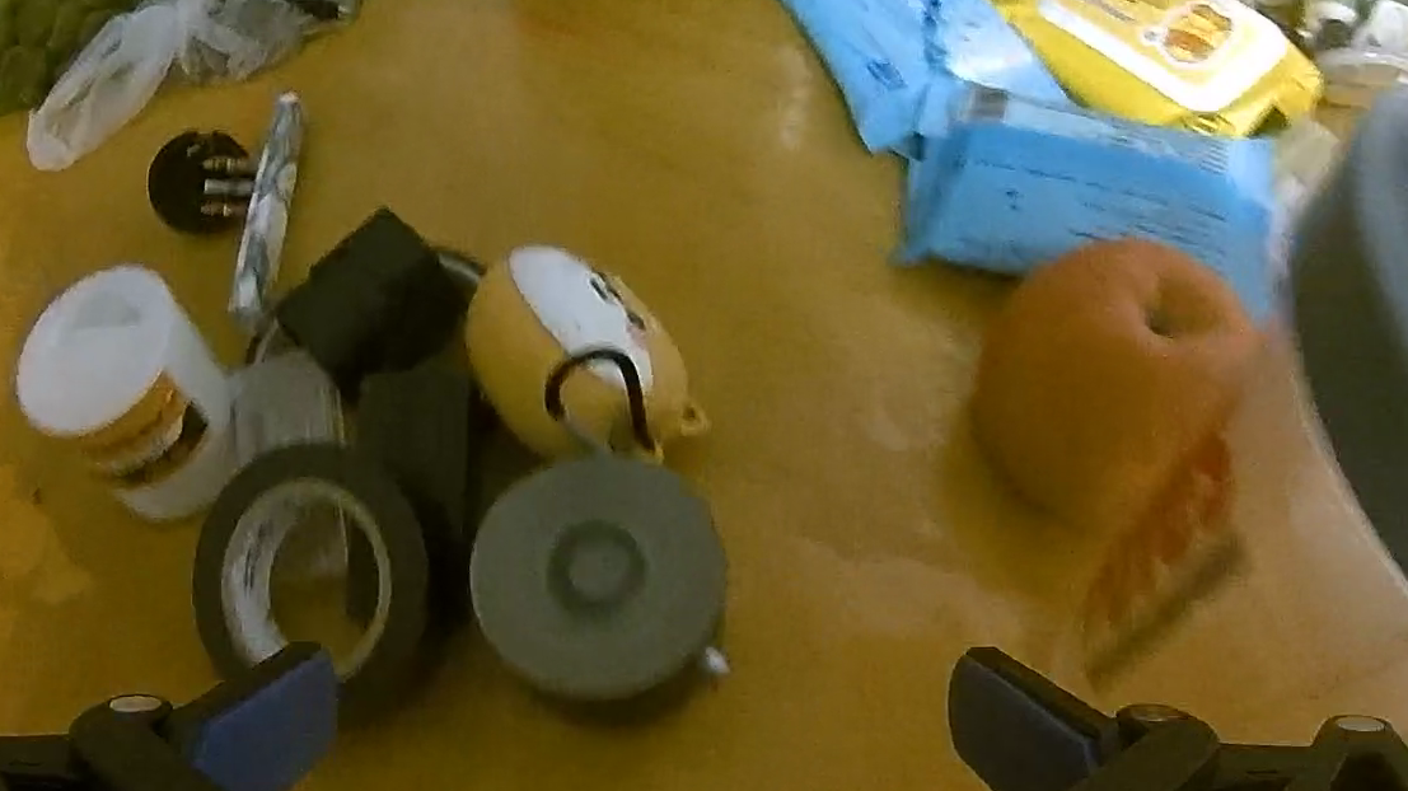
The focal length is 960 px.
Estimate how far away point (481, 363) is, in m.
0.247
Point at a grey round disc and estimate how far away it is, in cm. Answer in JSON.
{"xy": [598, 571], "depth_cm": 21.3}
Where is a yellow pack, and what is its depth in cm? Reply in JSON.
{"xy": [1136, 37], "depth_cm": 30.4}
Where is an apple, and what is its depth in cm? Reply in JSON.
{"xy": [1121, 347], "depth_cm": 20.8}
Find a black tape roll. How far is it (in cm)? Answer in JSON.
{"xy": [274, 491], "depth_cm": 23.2}
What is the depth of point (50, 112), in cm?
36.1
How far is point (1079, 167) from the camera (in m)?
0.271
